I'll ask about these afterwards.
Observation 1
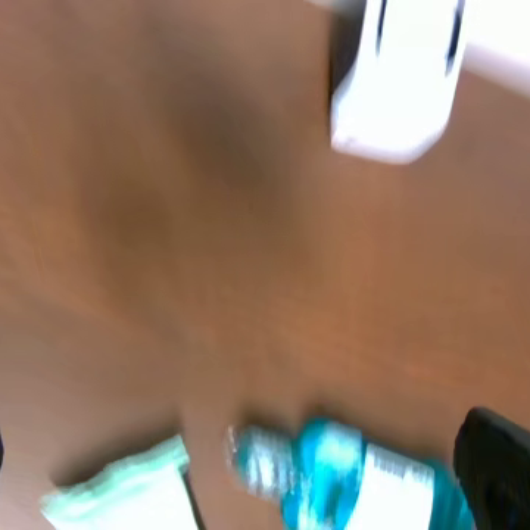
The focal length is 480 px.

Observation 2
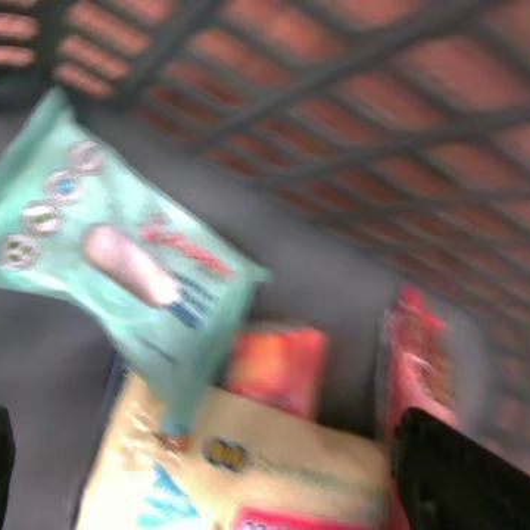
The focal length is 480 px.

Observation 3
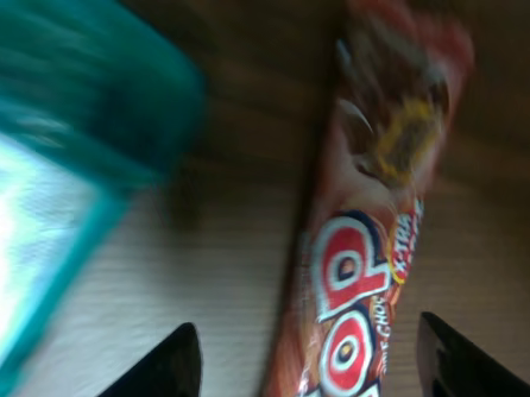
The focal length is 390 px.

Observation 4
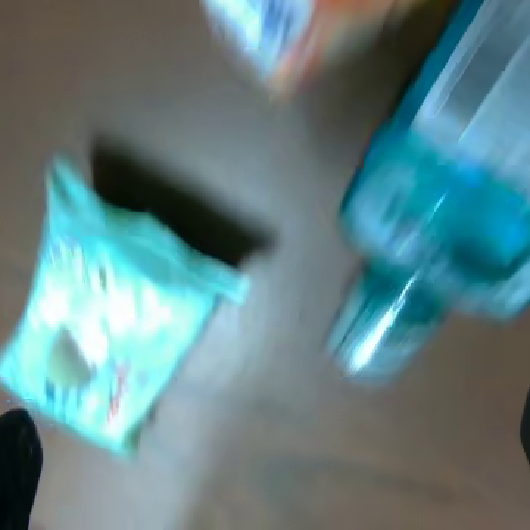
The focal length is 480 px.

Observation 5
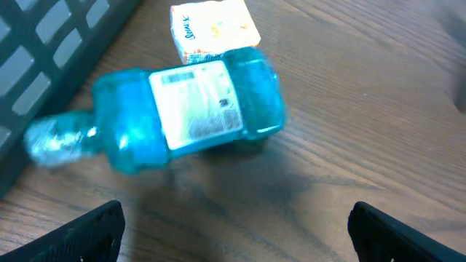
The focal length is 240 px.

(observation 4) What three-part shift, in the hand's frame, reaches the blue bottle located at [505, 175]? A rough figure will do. right by 7 centimeters; up by 4 centimeters; forward by 6 centimeters
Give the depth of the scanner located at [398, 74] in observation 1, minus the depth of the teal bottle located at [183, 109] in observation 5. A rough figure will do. 21 centimeters
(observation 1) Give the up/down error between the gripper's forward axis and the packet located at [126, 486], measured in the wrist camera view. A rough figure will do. down by 19 centimeters
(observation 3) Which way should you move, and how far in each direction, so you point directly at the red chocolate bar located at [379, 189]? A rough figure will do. right by 3 centimeters; up by 3 centimeters
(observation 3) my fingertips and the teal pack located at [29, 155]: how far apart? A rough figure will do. about 10 centimeters
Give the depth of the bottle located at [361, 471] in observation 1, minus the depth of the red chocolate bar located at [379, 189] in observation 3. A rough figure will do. 21 centimeters
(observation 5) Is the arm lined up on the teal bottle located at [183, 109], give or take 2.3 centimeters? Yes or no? no
